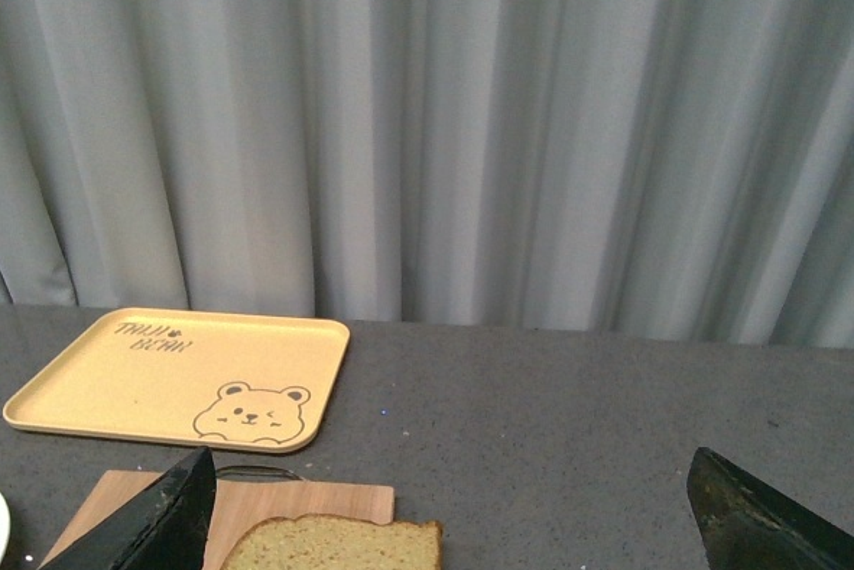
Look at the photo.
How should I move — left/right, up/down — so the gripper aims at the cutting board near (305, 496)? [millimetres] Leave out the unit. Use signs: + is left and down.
[77, 270]
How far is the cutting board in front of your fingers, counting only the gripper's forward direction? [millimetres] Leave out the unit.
252
